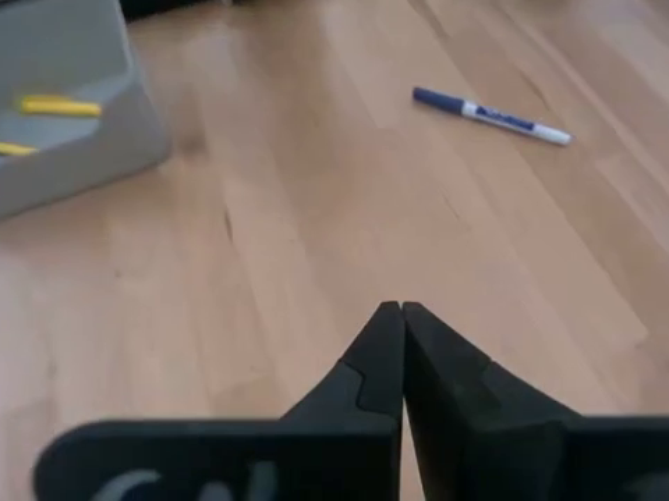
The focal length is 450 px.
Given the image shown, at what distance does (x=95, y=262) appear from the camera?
371 millimetres

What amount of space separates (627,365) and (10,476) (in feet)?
1.300

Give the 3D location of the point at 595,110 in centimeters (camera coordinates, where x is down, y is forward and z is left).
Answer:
(-12.2, 37.7, -22.8)

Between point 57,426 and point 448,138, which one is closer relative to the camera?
point 57,426

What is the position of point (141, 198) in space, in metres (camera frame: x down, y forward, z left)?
(-0.045, 0.398, 0.164)

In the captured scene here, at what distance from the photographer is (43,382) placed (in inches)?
12.82

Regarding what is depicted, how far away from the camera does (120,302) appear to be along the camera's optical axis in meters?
0.349

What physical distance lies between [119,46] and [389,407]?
1.672ft

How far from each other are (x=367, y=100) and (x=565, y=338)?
0.874ft

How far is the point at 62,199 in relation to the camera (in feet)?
1.345

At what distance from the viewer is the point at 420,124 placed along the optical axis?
1.298 feet

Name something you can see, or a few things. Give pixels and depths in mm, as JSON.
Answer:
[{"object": "marker", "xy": [491, 114], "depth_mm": 379}]

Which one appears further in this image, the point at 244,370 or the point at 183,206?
the point at 183,206

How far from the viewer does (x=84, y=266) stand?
1.213 ft

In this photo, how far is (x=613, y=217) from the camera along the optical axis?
32.6cm

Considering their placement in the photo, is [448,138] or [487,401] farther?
[448,138]

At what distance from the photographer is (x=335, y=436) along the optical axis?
1.37 inches

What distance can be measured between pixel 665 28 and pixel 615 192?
0.215 m
